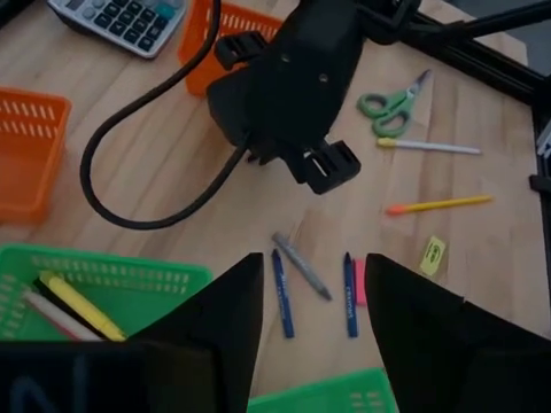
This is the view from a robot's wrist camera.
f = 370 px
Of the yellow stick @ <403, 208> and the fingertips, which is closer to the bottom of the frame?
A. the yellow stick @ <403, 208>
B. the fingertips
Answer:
B. the fingertips
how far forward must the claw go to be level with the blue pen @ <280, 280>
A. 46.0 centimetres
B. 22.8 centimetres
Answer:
B. 22.8 centimetres
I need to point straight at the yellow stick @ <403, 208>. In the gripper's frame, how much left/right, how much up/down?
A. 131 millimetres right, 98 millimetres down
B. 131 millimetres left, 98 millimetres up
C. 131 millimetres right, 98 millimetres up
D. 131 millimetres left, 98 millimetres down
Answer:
A. 131 millimetres right, 98 millimetres down
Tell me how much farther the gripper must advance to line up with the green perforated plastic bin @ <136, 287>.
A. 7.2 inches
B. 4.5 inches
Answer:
A. 7.2 inches
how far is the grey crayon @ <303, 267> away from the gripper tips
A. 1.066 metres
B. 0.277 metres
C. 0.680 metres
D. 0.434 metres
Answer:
B. 0.277 metres
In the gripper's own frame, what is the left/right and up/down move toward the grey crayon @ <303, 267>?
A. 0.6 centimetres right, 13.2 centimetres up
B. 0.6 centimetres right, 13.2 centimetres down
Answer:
B. 0.6 centimetres right, 13.2 centimetres down
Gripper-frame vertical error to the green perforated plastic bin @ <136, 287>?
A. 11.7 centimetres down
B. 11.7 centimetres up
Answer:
A. 11.7 centimetres down
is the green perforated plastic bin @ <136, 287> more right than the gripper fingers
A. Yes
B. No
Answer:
B. No
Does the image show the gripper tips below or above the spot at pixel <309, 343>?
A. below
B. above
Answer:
B. above
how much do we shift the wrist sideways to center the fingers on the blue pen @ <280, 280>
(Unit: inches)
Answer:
0.7 inches left.
